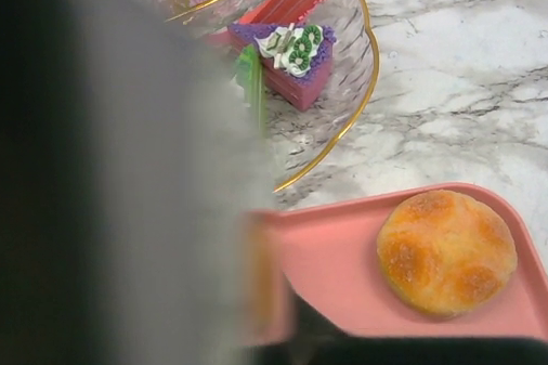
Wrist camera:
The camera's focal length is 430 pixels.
**Any idea how wide the bun at (446, 249) is? No need to be exact.**
~0.06m

**The bun at (446, 249) — depth? No need to be exact.**
~0.21m

